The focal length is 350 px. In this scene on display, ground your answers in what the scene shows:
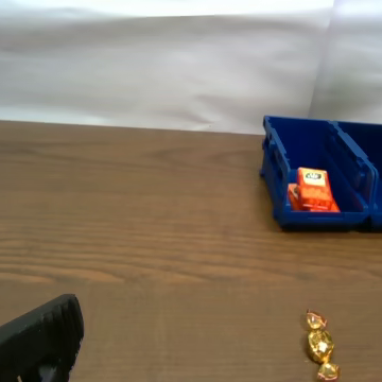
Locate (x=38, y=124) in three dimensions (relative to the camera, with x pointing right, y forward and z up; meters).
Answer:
(-0.250, 0.615, 0.111)

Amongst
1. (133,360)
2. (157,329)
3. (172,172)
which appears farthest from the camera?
(172,172)

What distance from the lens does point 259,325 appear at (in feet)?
0.926

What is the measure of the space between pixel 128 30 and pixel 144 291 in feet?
1.323

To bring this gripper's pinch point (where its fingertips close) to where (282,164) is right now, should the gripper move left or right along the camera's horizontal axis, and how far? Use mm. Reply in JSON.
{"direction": "right", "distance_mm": 88}

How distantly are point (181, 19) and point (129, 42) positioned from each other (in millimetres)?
87

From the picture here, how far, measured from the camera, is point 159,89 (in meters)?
0.583

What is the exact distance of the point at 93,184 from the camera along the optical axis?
464 mm

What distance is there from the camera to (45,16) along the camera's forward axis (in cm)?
53.5

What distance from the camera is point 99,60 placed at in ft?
1.853

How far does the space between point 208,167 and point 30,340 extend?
43.6 cm

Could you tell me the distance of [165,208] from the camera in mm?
421

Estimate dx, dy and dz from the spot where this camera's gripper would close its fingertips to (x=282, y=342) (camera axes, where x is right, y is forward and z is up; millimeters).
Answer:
(60, 173, -86)

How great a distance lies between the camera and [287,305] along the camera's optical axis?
297mm

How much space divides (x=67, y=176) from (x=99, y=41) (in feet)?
0.731

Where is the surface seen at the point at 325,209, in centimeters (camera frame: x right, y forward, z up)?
(15.2, 37.3, -2.1)

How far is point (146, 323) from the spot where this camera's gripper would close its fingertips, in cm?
20.9

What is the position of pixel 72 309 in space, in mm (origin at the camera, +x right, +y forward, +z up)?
(-33, 102, -33)

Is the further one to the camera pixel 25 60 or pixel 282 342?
pixel 25 60

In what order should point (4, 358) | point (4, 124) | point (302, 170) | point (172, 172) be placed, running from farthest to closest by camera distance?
1. point (4, 124)
2. point (172, 172)
3. point (302, 170)
4. point (4, 358)

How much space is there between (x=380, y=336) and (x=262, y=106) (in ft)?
1.372

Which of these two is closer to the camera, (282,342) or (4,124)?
(282,342)

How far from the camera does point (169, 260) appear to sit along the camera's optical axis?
1.140ft

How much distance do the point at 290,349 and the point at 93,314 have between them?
16.2 centimetres

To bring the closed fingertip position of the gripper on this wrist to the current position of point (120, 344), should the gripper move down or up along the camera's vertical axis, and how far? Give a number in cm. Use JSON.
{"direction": "down", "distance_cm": 8.1}

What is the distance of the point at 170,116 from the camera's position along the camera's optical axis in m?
0.608

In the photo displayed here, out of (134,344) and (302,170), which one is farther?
(302,170)
